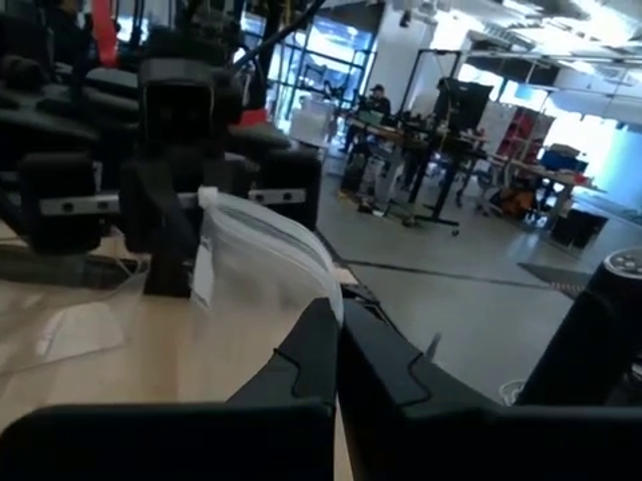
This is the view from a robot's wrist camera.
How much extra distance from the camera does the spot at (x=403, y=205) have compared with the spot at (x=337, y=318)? About 497 centimeters
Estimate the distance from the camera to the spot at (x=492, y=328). About 297 centimeters
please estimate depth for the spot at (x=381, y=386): About 7 centimeters
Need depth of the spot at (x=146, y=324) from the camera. About 57 centimeters
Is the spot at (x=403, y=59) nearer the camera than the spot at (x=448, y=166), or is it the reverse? The spot at (x=448, y=166)
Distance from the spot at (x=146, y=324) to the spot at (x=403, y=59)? About 568 centimeters
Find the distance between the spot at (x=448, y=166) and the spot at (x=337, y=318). About 500 centimeters
